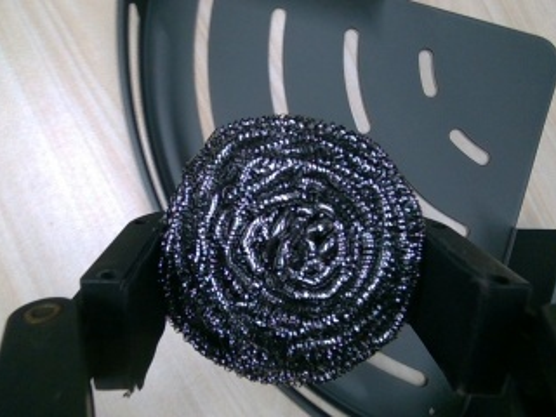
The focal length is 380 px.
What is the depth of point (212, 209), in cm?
6.8
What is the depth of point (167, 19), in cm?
20.1
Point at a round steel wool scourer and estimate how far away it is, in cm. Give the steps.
Position in the image: (294, 237)
Endpoints: (264, 380), (317, 119)
Apparent size = √((317 − 264)² + (380 − 119)²) = 266 px
Actual size ≈ 4.8 cm
Distance from the camera = focal length × actual size / apparent size = 380 × 4.8 / 266 = 6.9 cm
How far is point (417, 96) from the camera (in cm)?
19.8
